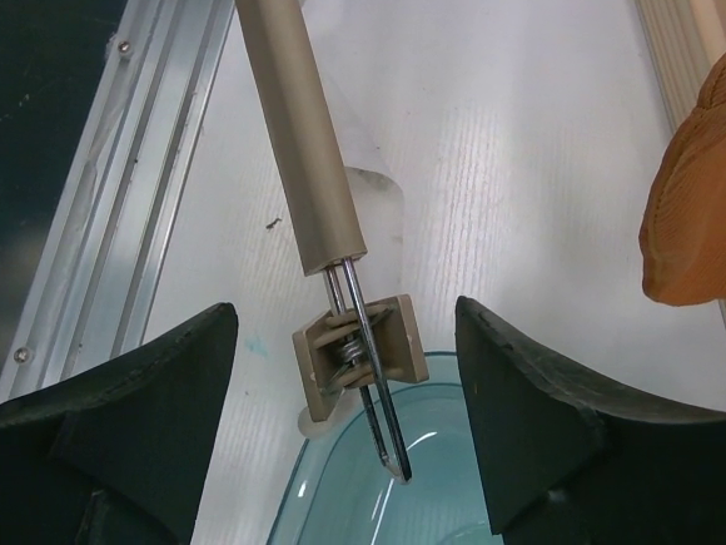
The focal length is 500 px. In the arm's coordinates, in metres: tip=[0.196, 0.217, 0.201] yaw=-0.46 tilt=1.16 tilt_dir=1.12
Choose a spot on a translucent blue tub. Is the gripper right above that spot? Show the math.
Translucent blue tub: pixel (343, 500)
Going straight down, the gripper lands at: (344, 312)
Gap right in the image ≈ -0.011 m
Gap up in the image ≈ -0.086 m
Image right, in the arm's axes = (cos(yaw), sin(yaw)) = (cos(-0.46), sin(-0.46)) = (0.896, -0.444)
Image up, in the arm's axes = (-sin(yaw), cos(yaw)) = (0.444, 0.896)
Move = gap right * image right + gap up * image up = -0.011 * (0.896, -0.444) + (-0.086) * (0.444, 0.896) = (-0.048, -0.072) m
Goal = tip + move = (0.196, 0.217) + (-0.048, -0.072) = (0.148, 0.145) m
Length of the move = sqrt((-0.048)^2 + (-0.072)^2) = 0.087 m
Lined up (within 0.02 m)? 0.087 >= 0.02, so no
